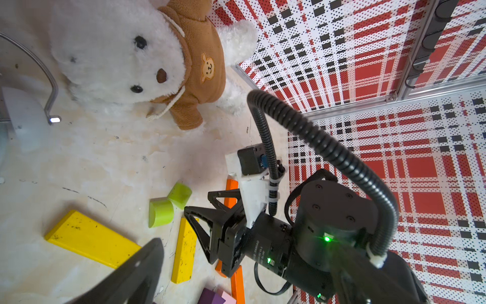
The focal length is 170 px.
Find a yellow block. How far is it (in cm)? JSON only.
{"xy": [81, 235], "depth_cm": 17.6}
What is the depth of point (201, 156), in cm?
34.6
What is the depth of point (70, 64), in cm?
15.5
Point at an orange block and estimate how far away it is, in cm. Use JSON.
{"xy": [238, 295], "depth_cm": 38.2}
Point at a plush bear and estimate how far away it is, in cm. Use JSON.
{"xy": [132, 53], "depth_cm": 17.0}
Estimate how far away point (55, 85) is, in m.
0.156
